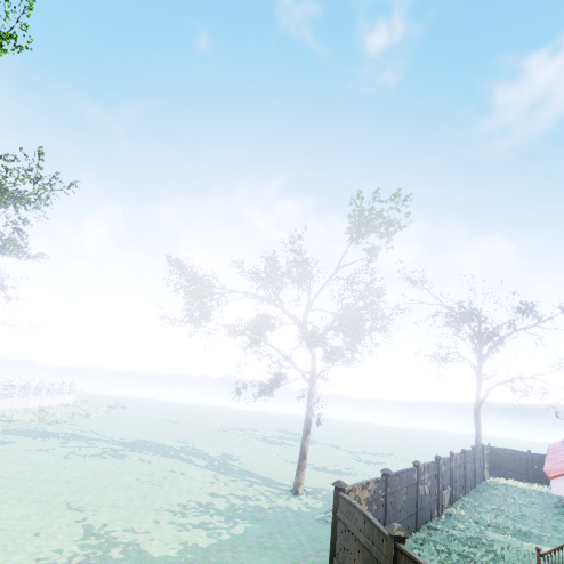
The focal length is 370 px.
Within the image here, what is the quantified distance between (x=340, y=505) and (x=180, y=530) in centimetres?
590

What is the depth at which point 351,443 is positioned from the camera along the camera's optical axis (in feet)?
138

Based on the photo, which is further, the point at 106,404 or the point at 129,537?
the point at 106,404

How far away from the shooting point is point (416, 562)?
5.29 metres

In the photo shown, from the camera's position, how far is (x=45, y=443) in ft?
70.6

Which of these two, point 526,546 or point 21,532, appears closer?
point 21,532

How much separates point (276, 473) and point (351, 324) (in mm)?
10410

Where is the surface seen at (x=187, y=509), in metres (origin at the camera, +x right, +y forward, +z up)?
(-3.52, 13.16, -8.59)

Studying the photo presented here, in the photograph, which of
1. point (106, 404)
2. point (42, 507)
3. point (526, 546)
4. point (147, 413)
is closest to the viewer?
point (42, 507)

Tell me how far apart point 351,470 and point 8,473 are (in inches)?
793

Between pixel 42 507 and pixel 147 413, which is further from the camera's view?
pixel 147 413

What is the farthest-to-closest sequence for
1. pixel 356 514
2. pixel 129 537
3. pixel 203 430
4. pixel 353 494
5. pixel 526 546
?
pixel 203 430
pixel 526 546
pixel 129 537
pixel 353 494
pixel 356 514

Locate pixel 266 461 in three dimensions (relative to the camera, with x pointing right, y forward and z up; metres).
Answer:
(-1.10, 25.19, -12.91)

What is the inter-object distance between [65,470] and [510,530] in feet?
64.6

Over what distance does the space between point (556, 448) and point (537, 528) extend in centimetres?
926

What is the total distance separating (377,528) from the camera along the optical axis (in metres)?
6.61

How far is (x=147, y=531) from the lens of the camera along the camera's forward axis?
10.8m

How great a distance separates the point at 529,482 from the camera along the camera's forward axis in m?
27.3

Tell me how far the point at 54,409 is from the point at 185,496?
108 feet

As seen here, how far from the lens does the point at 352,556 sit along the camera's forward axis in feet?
24.4

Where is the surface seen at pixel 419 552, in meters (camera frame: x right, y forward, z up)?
(4.41, 11.25, -8.73)

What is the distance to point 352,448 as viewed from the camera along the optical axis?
125ft

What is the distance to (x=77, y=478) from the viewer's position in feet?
49.9
